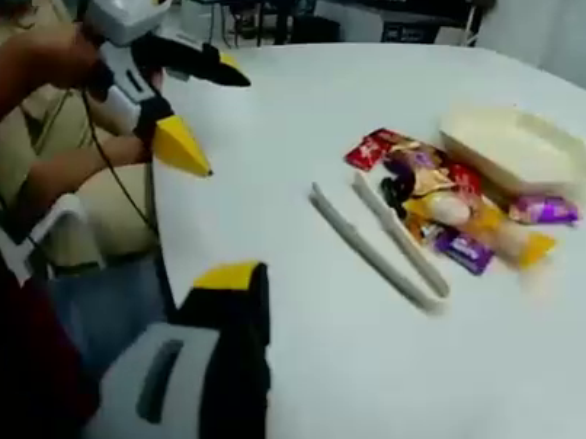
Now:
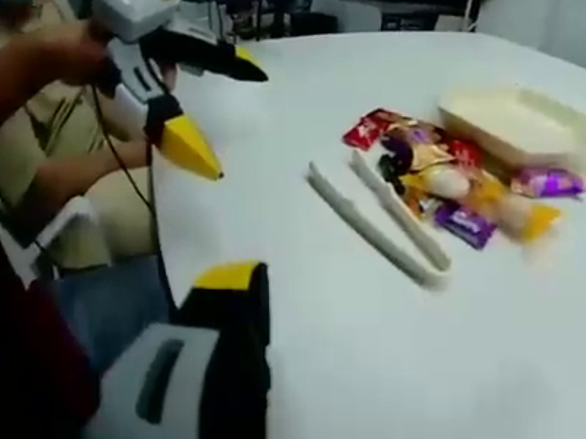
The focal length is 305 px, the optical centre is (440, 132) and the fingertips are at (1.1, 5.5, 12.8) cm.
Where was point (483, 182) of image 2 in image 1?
[482, 210]
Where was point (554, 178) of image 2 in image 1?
[551, 205]
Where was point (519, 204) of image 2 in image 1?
[517, 233]
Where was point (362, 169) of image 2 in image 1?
[364, 190]
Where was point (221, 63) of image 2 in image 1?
[206, 68]
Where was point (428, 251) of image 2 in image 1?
[428, 277]
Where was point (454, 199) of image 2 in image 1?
[454, 226]
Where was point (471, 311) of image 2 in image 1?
[468, 335]
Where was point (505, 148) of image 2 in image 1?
[504, 175]
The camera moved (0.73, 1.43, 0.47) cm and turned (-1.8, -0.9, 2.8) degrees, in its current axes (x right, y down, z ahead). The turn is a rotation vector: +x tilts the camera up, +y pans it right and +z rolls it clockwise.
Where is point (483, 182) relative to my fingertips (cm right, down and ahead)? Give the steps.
Same point in image 1: (482, 210)
Lens distortion: too large to triangulate
Depth ~ 23.2 cm
Right of the camera = (x - centre x) * depth / focal length = (483 - 440) * 23.2 / 305 = 3.3 cm
Down from the camera = (y - centre y) * depth / focal length = (182 - 132) * 23.2 / 305 = 3.8 cm
Offset = (right, down, depth) - fingertips = (3.3, 3.8, 23.2) - (1.1, 5.5, 12.8) = (2.2, -1.7, 10.4) cm
Between the fingers? no
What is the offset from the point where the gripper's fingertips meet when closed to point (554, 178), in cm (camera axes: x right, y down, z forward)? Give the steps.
Same point in image 1: (551, 205)
Lens distortion: too large to triangulate
Depth ~ 27.2 cm
Right of the camera ~ 10.8 cm
Down from the camera ~ 4.3 cm
Offset = (right, down, depth) - fingertips = (10.8, 4.3, 27.2) - (1.1, 5.5, 12.8) = (9.7, -1.2, 14.4) cm
Between the fingers? no
